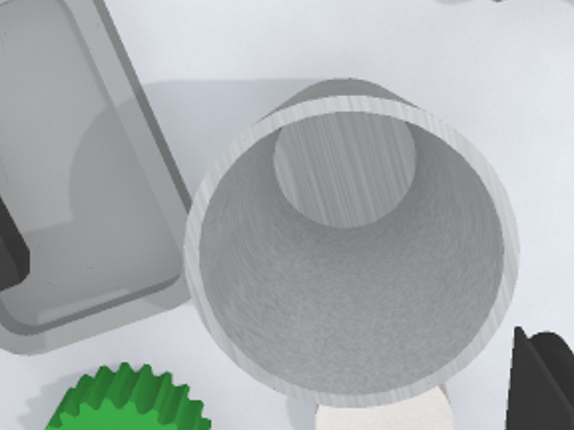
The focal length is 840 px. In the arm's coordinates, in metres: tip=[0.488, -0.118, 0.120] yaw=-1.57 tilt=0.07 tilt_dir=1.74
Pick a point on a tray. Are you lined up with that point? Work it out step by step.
Tray: pixel (42, 150)
Where the gripper would land: (261, 182)
Offset right in the image ~ -0.066 m
Offset up in the image ~ 0.002 m
Image right, in the arm's axes = (cos(yaw), sin(yaw)) = (cos(-1.57), sin(-1.57)) = (0.001, -1.000)
Image up, in the arm's axes = (-sin(yaw), cos(yaw)) = (1.000, 0.001)
Move = offset right * image right + offset up * image up = -0.066 * (0.001, -1.000) + 0.002 * (1.000, 0.001) = (0.002, 0.066) m
New position = tip + move = (0.488, -0.118) + (0.002, 0.066) = (0.490, -0.052) m
Length of the move = sqrt(0.002**2 + 0.066**2) = 0.066 m
Lined up (within 0.02 m)? 0.066 >= 0.02, so no
